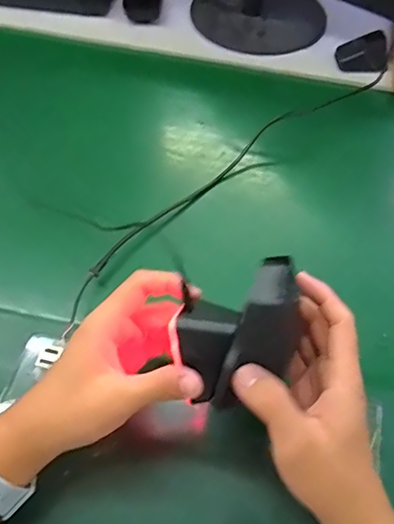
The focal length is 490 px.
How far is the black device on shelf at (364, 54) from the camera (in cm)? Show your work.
Endpoints: (335, 51), (387, 51)
Real size ≈ 6.7 cm
Apparent size = 387 - 335 = 52 px
Depth = focal length · real size / apparent size = 490 · 6.7 / 52 = 63.1 cm
